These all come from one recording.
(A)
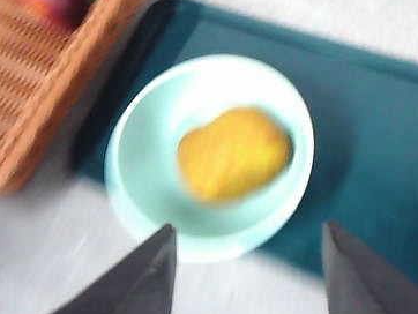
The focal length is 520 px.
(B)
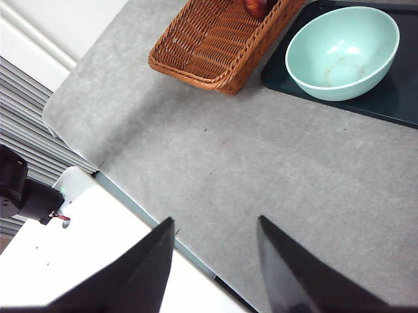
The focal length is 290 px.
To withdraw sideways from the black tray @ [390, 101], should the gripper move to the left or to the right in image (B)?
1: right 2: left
2
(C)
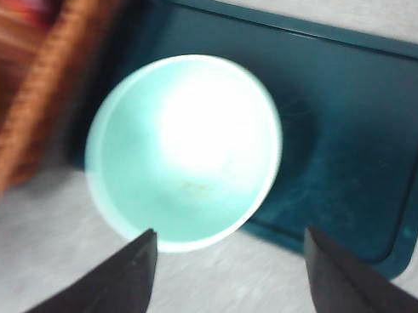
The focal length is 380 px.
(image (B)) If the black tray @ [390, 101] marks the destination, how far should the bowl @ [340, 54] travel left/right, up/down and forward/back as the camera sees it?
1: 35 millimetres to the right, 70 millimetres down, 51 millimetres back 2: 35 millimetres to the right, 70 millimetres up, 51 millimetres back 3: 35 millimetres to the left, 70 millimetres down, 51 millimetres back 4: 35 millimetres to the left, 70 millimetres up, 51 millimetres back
1
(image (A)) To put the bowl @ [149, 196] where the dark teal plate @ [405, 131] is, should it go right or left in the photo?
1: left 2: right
2
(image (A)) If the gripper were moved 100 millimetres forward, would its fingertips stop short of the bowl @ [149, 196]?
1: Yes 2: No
1
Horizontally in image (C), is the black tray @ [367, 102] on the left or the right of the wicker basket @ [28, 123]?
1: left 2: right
2
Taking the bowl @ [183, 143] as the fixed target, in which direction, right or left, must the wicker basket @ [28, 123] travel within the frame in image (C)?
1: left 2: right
2
